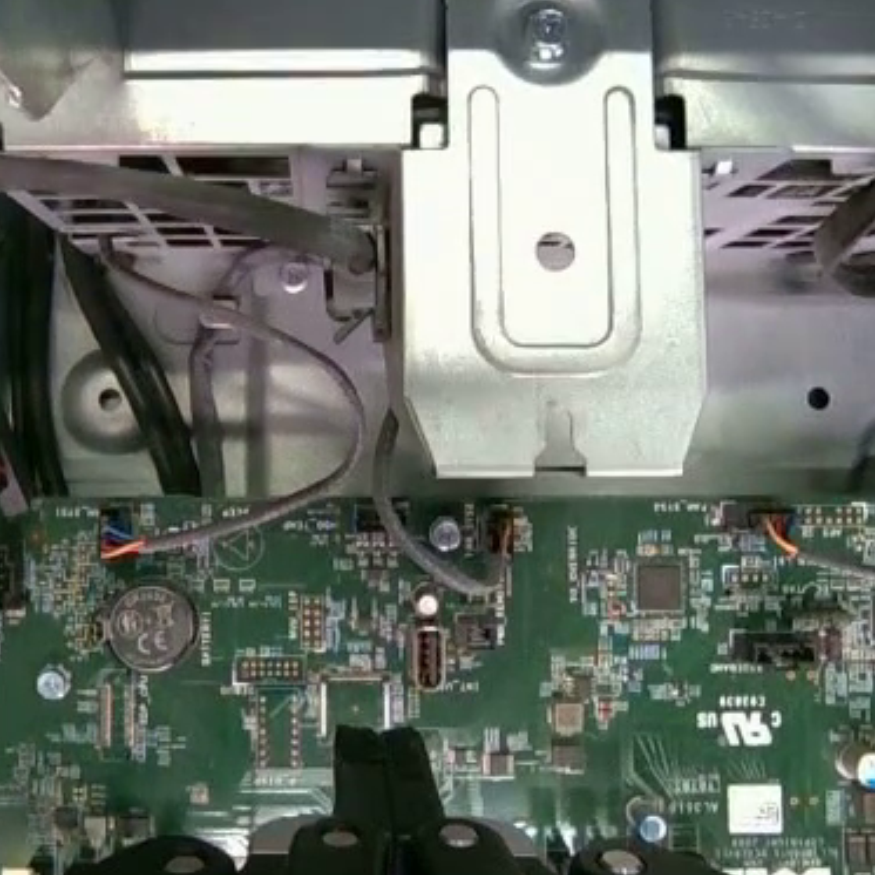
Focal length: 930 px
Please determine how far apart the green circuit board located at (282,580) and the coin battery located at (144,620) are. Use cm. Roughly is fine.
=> Best guess: 3 centimeters.
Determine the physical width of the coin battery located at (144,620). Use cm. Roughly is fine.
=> Just about 2 centimeters.
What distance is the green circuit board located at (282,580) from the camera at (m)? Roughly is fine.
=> About 0.22 meters.
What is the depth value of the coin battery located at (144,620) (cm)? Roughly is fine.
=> 22 centimeters or so.
